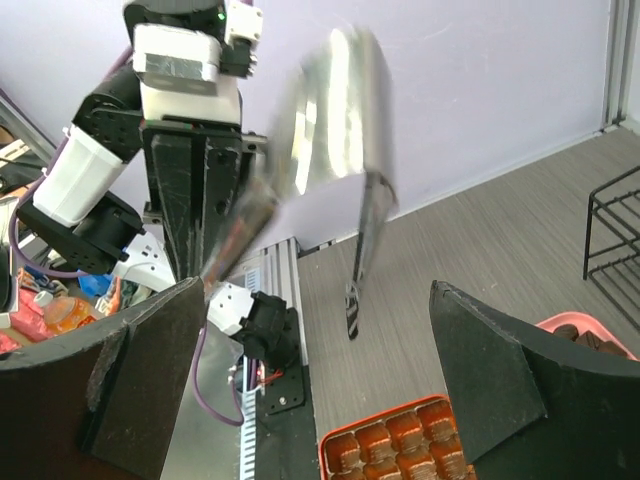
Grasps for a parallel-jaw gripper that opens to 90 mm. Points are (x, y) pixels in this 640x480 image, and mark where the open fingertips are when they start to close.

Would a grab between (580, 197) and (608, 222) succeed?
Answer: Yes

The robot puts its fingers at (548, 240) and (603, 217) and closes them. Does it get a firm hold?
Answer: No

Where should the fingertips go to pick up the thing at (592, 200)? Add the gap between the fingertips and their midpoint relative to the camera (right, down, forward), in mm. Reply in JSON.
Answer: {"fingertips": [[586, 201], [603, 217]], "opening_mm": 35, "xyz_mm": [343, -38, 487]}

